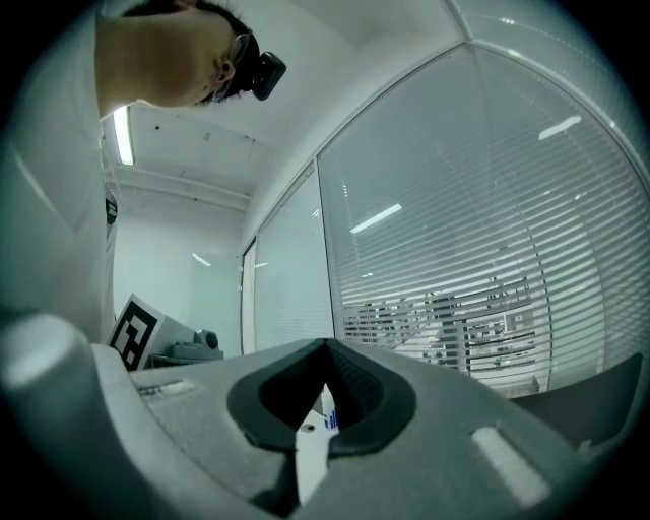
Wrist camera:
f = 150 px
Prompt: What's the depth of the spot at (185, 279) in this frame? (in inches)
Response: 72.5 inches

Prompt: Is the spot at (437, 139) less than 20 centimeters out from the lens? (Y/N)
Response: N

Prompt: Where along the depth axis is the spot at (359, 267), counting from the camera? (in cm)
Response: 60.0 centimeters

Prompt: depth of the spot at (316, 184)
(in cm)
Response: 90.8 centimeters

